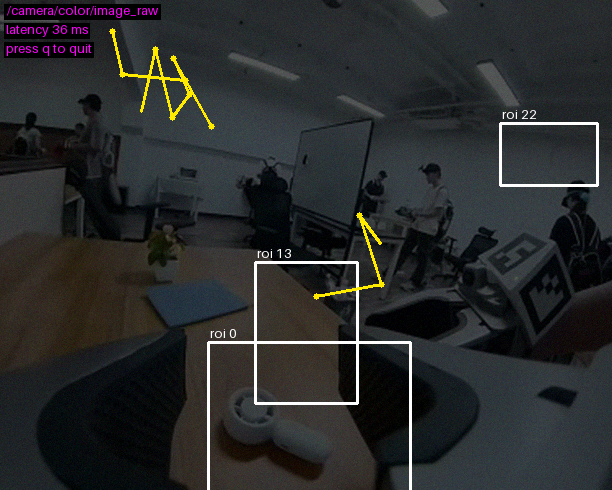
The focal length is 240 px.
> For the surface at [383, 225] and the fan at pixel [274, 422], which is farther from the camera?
the surface at [383, 225]
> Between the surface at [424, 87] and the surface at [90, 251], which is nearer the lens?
the surface at [90, 251]
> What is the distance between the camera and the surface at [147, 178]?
about 401 cm
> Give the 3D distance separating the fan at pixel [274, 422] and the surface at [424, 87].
about 552 cm
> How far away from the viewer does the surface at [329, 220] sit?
about 228 cm
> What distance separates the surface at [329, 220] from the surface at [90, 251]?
about 191 cm
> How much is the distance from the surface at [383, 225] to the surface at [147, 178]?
about 424 cm
